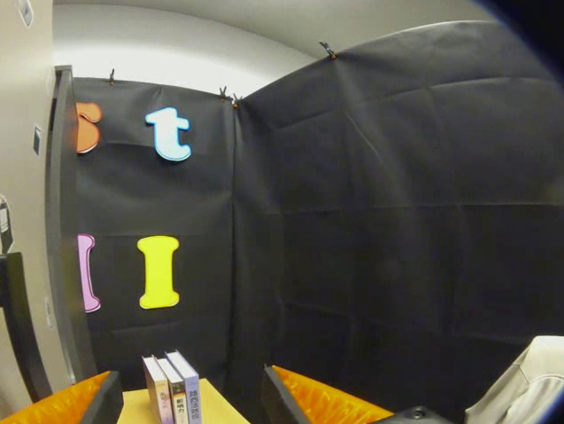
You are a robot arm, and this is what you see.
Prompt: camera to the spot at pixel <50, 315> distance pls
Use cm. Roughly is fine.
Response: approximately 29 cm

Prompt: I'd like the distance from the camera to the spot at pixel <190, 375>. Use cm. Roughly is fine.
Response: approximately 54 cm

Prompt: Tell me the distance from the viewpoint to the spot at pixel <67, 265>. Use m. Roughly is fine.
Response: approximately 0.37 m

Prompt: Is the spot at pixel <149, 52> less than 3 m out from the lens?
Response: yes

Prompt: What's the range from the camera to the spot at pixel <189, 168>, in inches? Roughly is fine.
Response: approximately 51 in

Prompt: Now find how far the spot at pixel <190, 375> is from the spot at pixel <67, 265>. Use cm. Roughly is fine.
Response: approximately 41 cm

